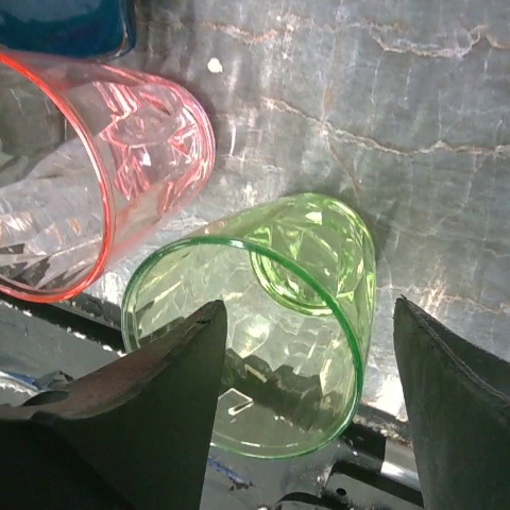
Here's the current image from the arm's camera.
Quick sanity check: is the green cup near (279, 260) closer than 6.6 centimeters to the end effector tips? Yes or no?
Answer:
Yes
